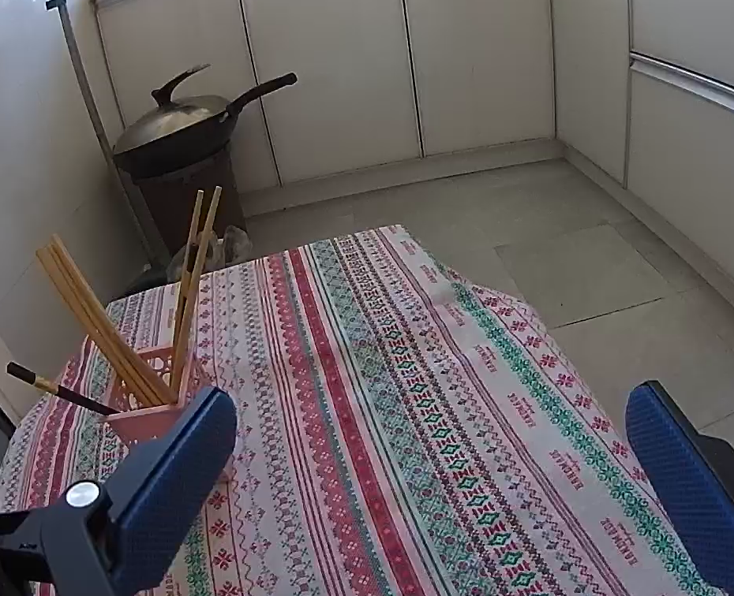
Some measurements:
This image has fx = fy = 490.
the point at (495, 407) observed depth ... 39.1 centimeters.
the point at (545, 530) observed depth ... 29.0 centimeters.
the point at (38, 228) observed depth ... 76.8 centimeters.
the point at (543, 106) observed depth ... 123.5 centimeters.
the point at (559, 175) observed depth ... 126.9 centimeters.
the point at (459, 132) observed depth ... 127.5 centimeters.
